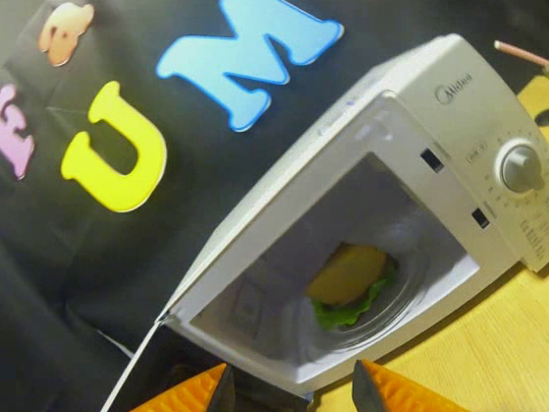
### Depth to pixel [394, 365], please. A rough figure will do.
12 inches.

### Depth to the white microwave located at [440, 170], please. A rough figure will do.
9 inches.

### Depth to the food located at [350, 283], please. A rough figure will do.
15 inches.

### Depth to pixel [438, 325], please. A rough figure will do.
12 inches.

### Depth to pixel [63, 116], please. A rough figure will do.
30 inches.

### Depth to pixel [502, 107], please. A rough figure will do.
7 inches.

